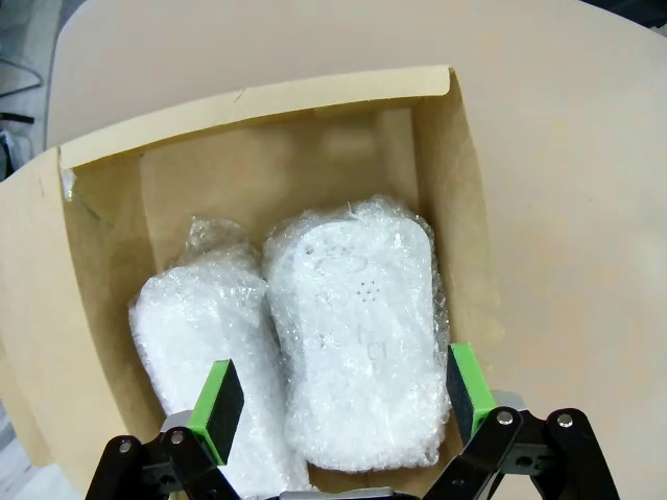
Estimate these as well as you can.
The cardboard box near x=260, y=135 is how far from the camera? Measure in cm. Reply in plain English. Around 22.3 cm.
Am I right that the point at x=654, y=171 is closer to the camera than the point at x=354, y=293, or not? no
What depth would a depth sensor at the camera report for the point at x=284, y=158? Measure in cm. Reply in plain English. That's 22.6 cm.
what is distance of the point at x=581, y=275 to the camera
Measure in cm. Reply in plain English. 24.2 cm.
Can you tell if the point at x=640, y=418 is more than 10 cm away from the camera? yes
How far is the point at x=600, y=230 from where the picture was taken? Measure in cm. Reply in plain English. About 23.6 cm from the camera.
Tell me the distance between the camera and the point at x=238, y=448. Measure in cm. Reply in plain English. 17.5 cm, roughly.
